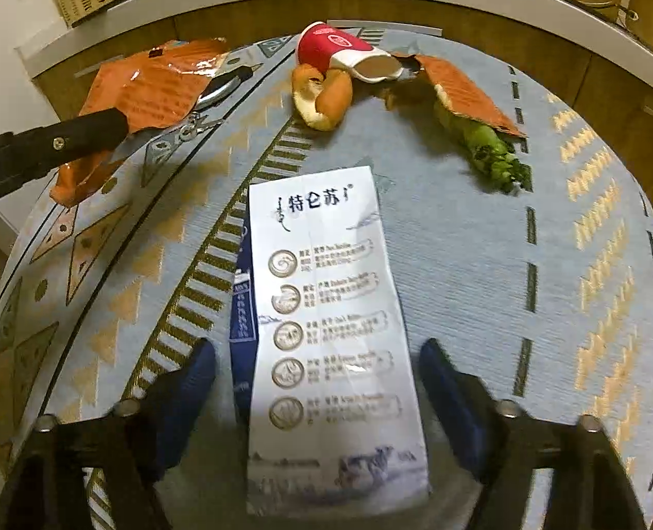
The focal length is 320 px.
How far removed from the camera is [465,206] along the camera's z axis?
162mm

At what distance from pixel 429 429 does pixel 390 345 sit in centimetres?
4.5

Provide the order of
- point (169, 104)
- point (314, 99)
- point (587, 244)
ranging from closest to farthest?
point (169, 104), point (587, 244), point (314, 99)

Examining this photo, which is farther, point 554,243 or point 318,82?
point 318,82

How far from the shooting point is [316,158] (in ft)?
0.626

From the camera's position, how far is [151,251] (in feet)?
0.549

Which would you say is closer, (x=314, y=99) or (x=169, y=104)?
(x=169, y=104)

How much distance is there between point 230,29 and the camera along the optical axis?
0.328 meters

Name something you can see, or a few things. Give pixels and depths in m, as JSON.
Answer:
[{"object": "tabletop", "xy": [476, 260], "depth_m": 0.145}]

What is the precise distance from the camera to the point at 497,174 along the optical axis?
15.6cm

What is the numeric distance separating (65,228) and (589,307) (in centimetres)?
36.0

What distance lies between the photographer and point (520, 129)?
19.4cm

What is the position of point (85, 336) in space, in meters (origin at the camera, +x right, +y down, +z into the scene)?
(-0.140, 0.042, 0.143)

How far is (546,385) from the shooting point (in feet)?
0.360

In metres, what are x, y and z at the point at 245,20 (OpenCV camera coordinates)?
(-0.104, -0.322, 0.317)

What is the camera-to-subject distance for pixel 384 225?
16.1 cm

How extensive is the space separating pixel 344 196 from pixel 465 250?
0.069 metres

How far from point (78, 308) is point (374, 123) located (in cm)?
23.3
